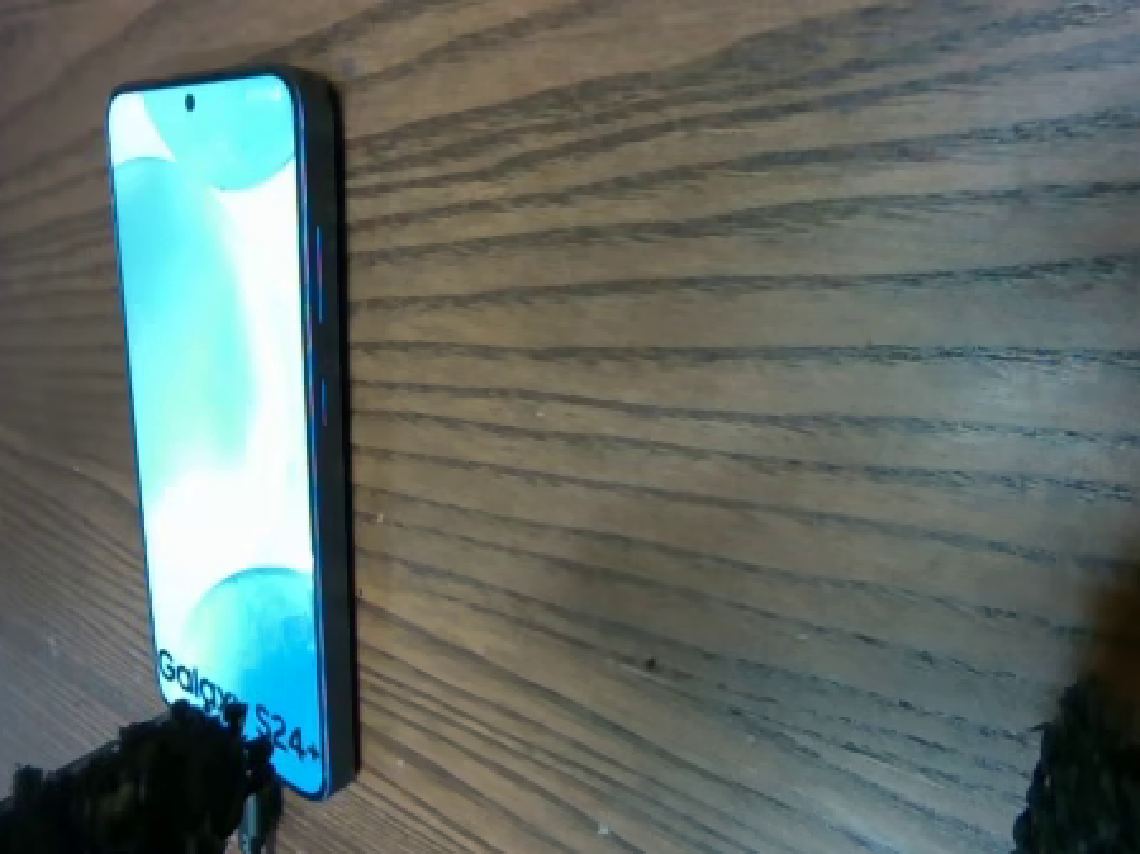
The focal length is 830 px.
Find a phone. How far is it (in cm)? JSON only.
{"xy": [226, 148], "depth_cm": 16.4}
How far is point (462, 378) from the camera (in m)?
0.15
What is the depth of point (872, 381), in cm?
11.2
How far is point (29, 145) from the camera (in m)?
0.23
